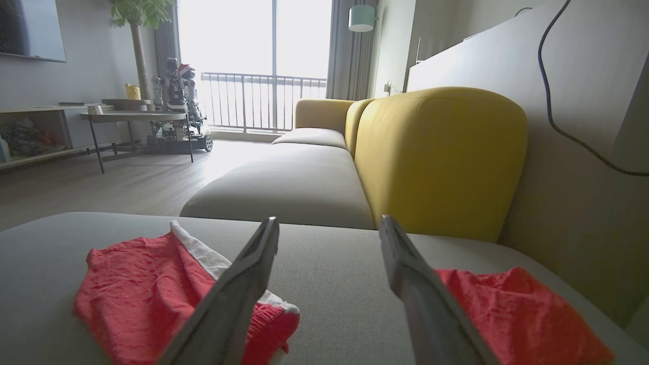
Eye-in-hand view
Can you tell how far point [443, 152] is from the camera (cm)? 52.8 cm
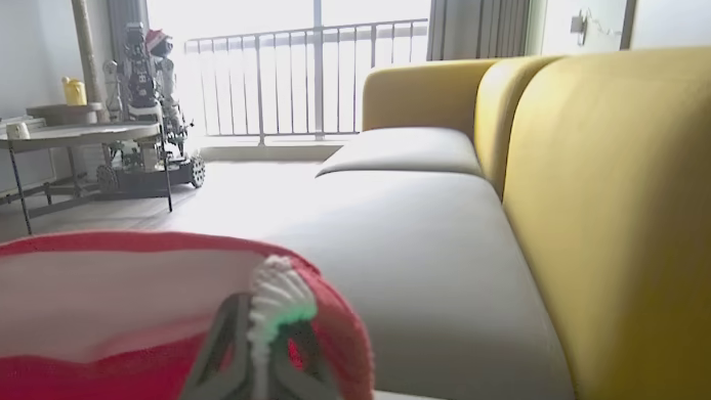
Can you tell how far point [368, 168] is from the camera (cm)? 172.0 cm
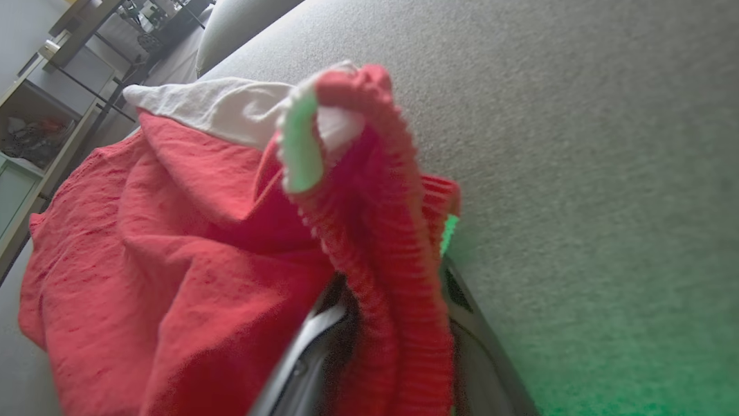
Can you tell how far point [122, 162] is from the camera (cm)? 22.4 cm
